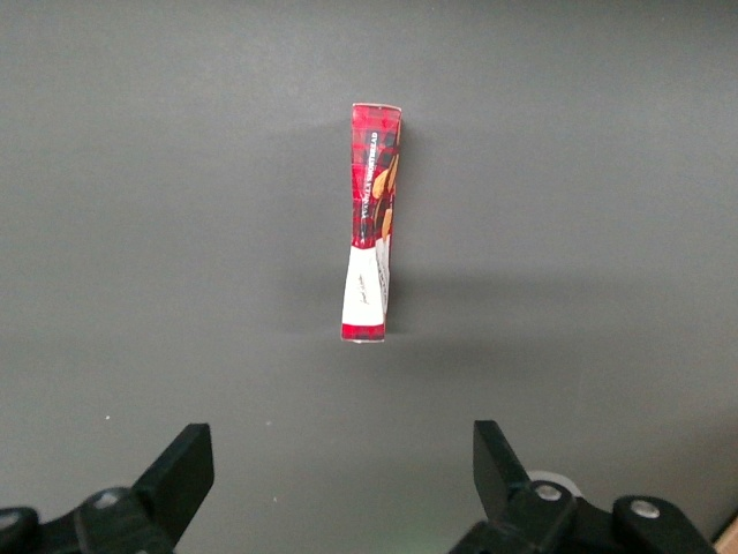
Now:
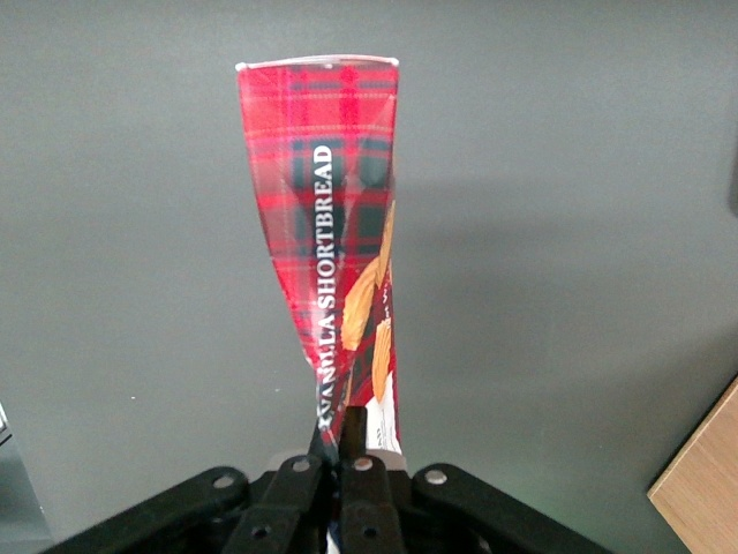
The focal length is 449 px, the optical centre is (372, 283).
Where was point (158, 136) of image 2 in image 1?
[168, 131]
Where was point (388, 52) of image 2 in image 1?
[423, 62]
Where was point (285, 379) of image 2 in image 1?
[278, 410]
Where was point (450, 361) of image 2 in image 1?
[464, 407]
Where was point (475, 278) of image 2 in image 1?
[500, 316]
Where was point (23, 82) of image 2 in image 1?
[31, 62]
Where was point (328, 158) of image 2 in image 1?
moved
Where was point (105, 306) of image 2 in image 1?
[89, 311]
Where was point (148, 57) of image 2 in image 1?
[167, 46]
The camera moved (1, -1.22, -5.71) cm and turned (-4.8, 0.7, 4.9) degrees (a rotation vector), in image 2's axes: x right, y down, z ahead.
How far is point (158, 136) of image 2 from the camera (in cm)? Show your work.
In image 1: (168, 131)
Lens distortion: small
Without the rotation = (168, 131) rotated by (4.8, -0.7, -4.9) degrees = (140, 106)
Disparity in y = 106 − 136 = -30 px
Pixels from centre = 106 − 283 = -177 px
Depth = (focal length × move down − pixels from centre × move ahead) / disparity = (449 × (-1.22) − (-177) × (-5.71)) / (-30) = (-547.78 − 1010.67) / (-30) = -1558.45 / (-30) = 51.9 cm
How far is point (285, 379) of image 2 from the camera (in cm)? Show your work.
In image 1: (278, 410)
Lens distortion: small
Without the rotation = (278, 410) rotated by (4.8, -0.7, -4.9) degrees = (284, 378)
Disparity in x = 284 − 285 = -1 px, too small to triangulate
Depth by eye ≈ 62.3 cm
